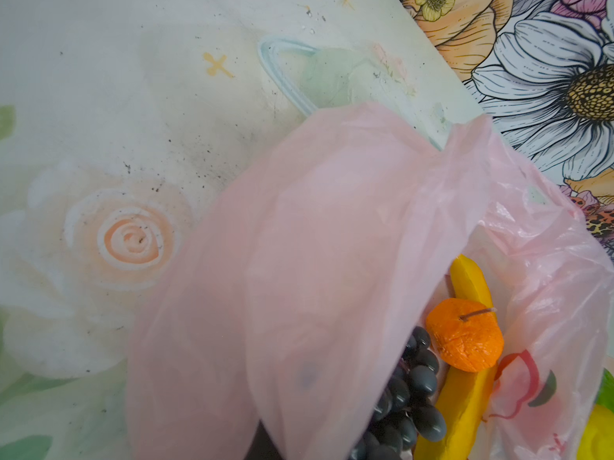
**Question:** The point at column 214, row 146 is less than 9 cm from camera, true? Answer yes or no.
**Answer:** No

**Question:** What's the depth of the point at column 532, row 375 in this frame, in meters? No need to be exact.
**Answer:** About 0.23 m

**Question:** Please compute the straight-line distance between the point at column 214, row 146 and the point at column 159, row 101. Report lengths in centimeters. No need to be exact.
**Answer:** About 4 cm

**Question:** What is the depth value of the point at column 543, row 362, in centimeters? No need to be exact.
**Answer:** About 23 cm

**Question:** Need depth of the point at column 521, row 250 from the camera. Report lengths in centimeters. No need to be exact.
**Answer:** About 26 cm

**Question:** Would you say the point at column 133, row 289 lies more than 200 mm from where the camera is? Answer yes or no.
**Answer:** No

